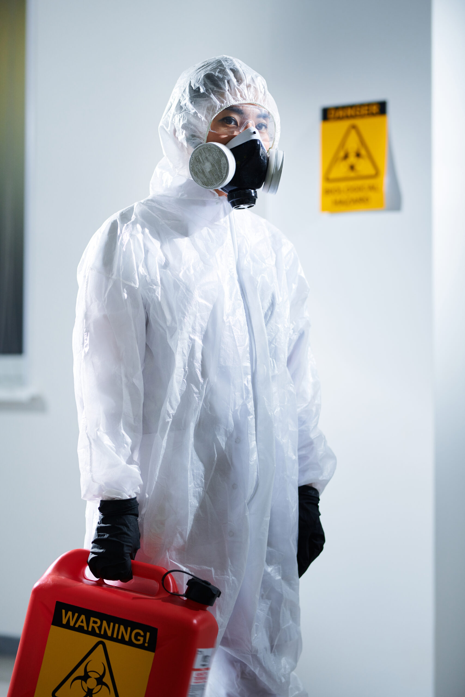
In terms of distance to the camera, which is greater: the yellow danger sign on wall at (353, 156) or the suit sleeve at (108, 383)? the yellow danger sign on wall
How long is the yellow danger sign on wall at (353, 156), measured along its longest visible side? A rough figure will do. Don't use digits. twenty-seven centimetres
